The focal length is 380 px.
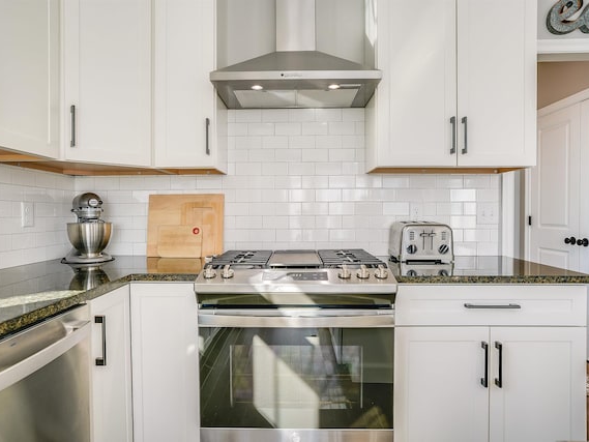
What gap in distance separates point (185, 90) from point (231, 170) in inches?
21.4

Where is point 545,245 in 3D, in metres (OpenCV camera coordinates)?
(2.33, 0.23, 3.56)

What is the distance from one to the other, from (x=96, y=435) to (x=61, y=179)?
56.9 inches

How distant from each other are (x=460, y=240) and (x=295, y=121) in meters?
1.24

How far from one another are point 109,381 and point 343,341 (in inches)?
37.9

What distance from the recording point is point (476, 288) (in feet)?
5.40

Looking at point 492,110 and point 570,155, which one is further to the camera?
point 570,155

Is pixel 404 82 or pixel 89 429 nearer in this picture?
pixel 89 429

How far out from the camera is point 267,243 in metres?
2.32

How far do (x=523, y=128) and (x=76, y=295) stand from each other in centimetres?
216

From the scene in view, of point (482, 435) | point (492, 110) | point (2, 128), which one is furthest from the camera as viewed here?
point (492, 110)

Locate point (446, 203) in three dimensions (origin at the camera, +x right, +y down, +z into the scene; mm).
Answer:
(927, -108, 2318)

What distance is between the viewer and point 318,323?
1.55 metres

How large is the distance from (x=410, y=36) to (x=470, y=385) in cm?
169

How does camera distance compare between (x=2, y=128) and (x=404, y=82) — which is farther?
(x=404, y=82)

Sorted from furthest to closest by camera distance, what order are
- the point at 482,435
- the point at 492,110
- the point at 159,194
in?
the point at 159,194 > the point at 492,110 > the point at 482,435

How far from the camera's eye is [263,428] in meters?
1.59

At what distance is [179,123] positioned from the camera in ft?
6.42

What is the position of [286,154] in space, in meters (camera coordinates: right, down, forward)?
(-0.05, -0.41, 2.31)

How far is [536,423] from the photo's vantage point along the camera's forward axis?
1654mm

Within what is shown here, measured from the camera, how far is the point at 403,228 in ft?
6.67

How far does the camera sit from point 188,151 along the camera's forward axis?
197cm

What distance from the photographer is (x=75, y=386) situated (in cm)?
123
